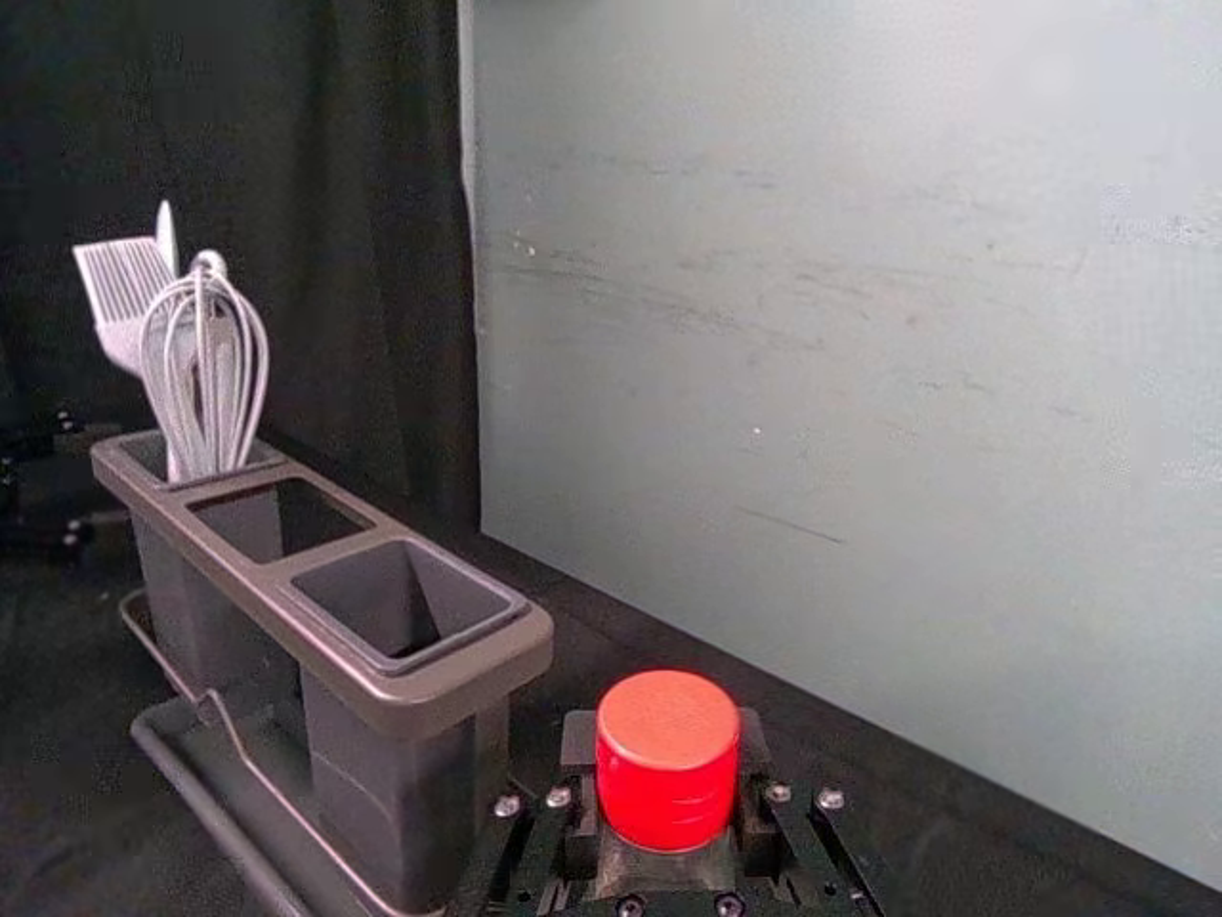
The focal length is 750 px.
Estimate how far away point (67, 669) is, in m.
0.424
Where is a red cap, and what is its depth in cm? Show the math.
Position in the image: (667, 763)
Opposite edges: (669, 669), (669, 853)
Size in pixels = 853 - 669 = 184 px
Physical size: about 3.1 cm
Distance = focal length * physical size / size in pixels = 750 * 3.1 / 184 = 12.6 cm
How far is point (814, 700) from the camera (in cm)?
44.7
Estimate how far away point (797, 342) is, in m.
0.719
